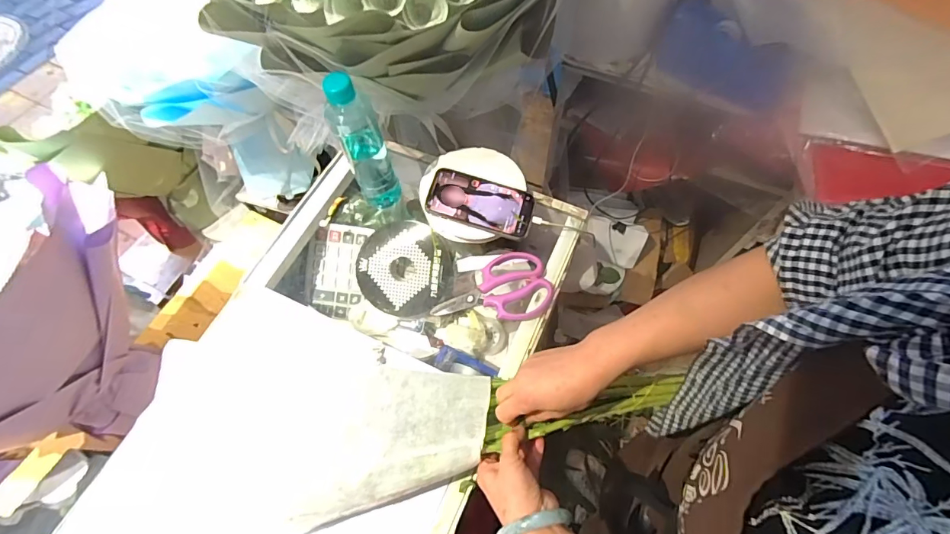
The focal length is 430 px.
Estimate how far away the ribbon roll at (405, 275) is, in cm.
67.8
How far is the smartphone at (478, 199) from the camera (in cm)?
60.7
